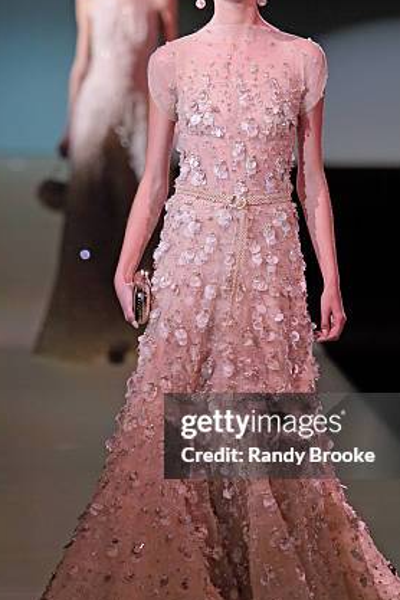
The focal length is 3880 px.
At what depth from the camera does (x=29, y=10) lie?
887cm

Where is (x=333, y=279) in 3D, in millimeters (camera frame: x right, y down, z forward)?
(283, -43, 8240)

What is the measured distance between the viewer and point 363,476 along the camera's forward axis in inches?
352

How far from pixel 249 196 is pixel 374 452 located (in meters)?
1.18

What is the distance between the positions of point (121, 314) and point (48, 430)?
46cm

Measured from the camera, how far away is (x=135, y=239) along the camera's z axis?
820cm

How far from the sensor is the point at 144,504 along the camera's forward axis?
794 cm

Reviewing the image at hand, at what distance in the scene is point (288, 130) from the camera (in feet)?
26.4

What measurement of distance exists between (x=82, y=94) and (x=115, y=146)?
0.49 ft

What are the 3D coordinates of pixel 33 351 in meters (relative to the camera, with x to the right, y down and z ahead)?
(-0.40, 0.12, 9.25)

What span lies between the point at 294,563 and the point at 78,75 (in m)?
1.53

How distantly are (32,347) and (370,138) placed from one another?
0.98 metres

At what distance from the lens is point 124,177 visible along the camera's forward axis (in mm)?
8978

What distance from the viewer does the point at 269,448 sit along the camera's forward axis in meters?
8.26

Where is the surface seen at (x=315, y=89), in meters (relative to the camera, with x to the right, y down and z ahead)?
(0.24, -0.44, 8.11)

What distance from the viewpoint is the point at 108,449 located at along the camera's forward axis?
8128 mm

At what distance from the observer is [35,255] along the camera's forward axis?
916 centimetres

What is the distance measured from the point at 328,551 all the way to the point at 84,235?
123 cm
